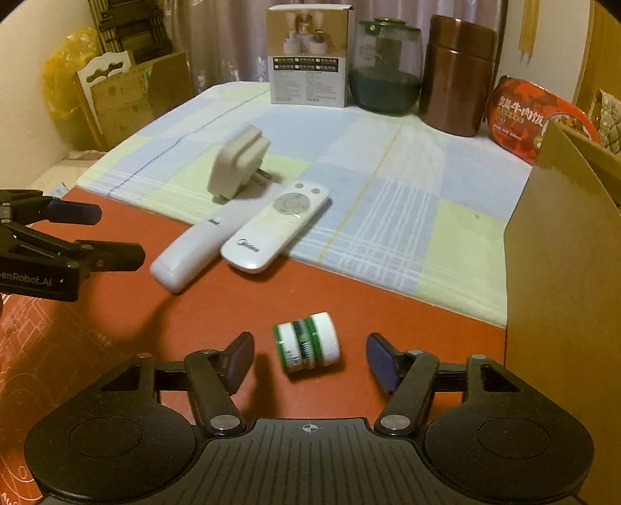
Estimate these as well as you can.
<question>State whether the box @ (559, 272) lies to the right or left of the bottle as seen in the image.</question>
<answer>Right</answer>
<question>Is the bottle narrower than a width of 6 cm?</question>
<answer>Yes</answer>
